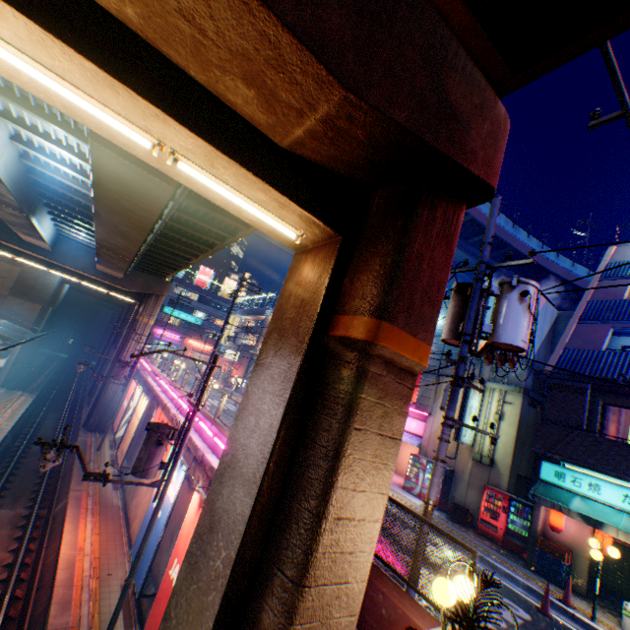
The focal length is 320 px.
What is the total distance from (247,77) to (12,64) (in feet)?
9.27

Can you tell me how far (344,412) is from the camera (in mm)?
4309

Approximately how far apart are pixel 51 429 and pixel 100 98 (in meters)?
36.1

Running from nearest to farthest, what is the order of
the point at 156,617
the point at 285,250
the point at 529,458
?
the point at 156,617, the point at 529,458, the point at 285,250

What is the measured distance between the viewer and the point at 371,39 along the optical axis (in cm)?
359

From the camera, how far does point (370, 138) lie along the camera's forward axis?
4.16m

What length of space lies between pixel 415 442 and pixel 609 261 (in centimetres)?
1487

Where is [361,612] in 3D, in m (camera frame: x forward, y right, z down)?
(5.68, 0.84, 5.37)

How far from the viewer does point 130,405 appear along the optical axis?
25.8 metres

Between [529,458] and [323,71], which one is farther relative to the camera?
[529,458]

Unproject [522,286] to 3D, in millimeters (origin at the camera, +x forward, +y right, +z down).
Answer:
(7223, 4751, -643)

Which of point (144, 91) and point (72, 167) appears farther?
point (72, 167)

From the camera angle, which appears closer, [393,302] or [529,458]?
[393,302]

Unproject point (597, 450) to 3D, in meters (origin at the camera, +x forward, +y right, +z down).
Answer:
(11.02, 9.86, 4.73)

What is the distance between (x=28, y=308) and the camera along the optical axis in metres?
33.5

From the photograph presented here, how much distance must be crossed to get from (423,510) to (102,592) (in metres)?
13.7

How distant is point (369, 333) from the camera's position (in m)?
4.45

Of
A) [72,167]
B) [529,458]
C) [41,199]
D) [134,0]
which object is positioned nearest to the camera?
[134,0]

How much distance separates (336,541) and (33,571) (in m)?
18.1

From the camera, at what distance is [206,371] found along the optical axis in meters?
20.6

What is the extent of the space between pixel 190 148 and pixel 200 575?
6.10 m

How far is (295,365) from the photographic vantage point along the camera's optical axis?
4.80m

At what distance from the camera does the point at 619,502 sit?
35.5 ft
